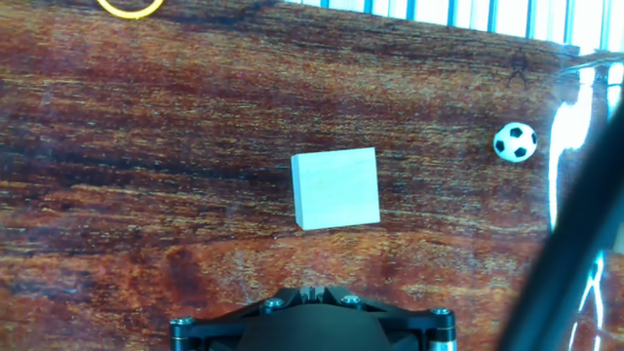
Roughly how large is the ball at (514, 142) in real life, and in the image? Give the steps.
Real size ≈ 3.6 cm
Edges: (514, 122), (514, 162)
Size in pixels = 162 − 122 = 40 px
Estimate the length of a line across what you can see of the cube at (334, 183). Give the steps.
Real size ≈ 5.8 cm
Edges: (332, 151), (339, 226)
Size in pixels = √((339 − 332)² + (226 − 151)²) = 75 px
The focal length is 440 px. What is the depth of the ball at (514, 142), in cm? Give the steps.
Distance from the camera = focal length × real size / size in pixels = 440 × 3.6 / 40 = 39.6 cm
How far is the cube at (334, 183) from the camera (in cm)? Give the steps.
Distance from the camera = focal length × real size / size in pixels = 440 × 5.8 / 75 = 34.0 cm
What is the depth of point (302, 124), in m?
0.395
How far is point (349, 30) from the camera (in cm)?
39.9
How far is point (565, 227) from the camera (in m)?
0.433
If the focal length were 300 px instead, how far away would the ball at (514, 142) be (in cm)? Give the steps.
Distance from the camera = focal length × real size / size in pixels = 300 × 3.6 / 40 = 27.0 cm
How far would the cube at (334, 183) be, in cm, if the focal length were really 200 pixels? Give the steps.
Distance from the camera = focal length × real size / size in pixels = 200 × 5.8 / 75 = 15.5 cm
